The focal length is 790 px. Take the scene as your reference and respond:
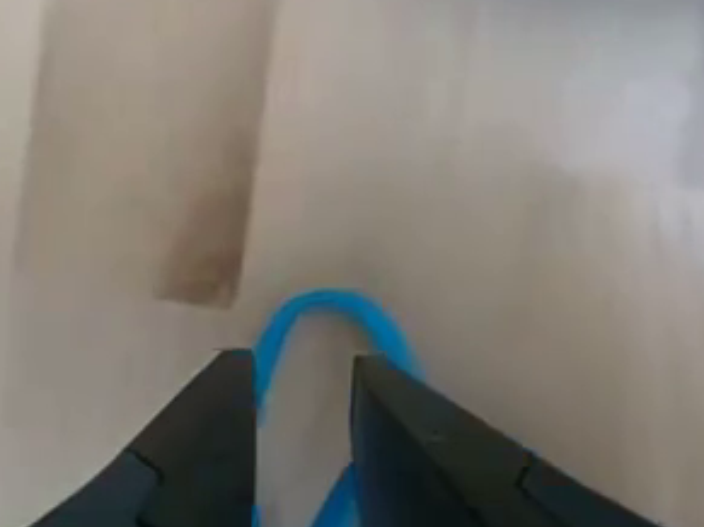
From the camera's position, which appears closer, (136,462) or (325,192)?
(136,462)

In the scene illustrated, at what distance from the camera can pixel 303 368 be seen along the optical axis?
0.459 ft

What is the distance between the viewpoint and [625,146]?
0.129 m

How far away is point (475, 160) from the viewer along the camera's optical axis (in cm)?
13.3

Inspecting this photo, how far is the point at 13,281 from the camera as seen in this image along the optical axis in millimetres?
149

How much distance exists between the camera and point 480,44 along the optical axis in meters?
0.132

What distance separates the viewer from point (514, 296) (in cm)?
13.3

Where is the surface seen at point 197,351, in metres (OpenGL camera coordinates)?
(-0.029, -0.016, -0.143)

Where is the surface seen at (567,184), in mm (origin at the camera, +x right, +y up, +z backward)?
(34, 13, -131)

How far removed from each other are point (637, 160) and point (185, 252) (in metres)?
0.077

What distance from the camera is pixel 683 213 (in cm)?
12.8

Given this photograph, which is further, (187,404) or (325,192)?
(325,192)

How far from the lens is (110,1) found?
0.465 ft

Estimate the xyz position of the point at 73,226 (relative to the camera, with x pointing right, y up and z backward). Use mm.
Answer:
(-54, 7, -146)

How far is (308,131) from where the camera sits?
0.449 feet

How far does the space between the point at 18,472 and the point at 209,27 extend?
95mm

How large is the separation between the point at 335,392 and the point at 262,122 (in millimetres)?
49

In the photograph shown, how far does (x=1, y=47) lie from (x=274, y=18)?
0.056 metres

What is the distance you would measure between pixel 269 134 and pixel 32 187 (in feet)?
0.161

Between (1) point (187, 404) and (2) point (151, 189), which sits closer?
(1) point (187, 404)

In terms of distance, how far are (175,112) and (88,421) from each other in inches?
2.43
